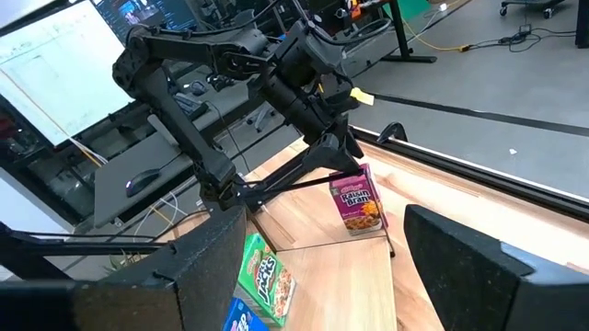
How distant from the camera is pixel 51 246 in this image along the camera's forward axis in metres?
0.572

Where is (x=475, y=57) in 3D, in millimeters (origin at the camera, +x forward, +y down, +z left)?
(3069, -1122, -1801)

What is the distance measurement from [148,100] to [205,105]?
2.019ft

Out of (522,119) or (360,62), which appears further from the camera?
(360,62)

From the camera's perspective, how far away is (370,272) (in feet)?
1.428

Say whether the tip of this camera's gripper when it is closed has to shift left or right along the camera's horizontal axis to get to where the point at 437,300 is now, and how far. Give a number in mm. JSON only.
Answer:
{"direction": "right", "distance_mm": 29}

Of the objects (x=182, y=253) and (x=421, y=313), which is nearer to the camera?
(x=182, y=253)

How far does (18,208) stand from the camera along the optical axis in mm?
3049

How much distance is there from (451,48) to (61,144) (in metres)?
4.526

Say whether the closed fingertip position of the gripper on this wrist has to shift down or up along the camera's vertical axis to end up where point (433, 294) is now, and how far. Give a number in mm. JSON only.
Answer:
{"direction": "down", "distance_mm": 20}

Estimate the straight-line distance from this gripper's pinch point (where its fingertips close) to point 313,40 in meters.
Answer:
0.330

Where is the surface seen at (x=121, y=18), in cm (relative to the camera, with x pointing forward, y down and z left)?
(117.8, -58.6, 71.9)

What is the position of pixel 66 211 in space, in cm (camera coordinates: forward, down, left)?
(351.5, 54.9, 279.1)

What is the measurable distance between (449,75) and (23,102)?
4282 mm

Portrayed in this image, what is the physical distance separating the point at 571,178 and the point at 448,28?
10.425ft

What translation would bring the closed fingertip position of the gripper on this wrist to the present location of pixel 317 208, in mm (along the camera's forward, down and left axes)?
(561, 77, -25)

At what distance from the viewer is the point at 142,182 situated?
39.99 inches

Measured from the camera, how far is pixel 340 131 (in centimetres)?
47.0

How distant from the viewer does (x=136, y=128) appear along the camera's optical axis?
11.411ft

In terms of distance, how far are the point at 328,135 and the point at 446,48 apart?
12.482 ft

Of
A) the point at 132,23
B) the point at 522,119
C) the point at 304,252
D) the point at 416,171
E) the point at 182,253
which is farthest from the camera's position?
the point at 522,119

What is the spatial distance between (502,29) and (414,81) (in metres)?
1.247

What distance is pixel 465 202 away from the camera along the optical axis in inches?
20.55

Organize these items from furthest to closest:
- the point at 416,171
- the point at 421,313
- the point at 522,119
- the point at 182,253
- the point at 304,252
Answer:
the point at 522,119 > the point at 416,171 > the point at 304,252 > the point at 421,313 > the point at 182,253

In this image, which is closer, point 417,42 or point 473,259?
point 473,259

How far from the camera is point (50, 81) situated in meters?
3.042

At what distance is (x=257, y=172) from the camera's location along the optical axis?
0.904 metres
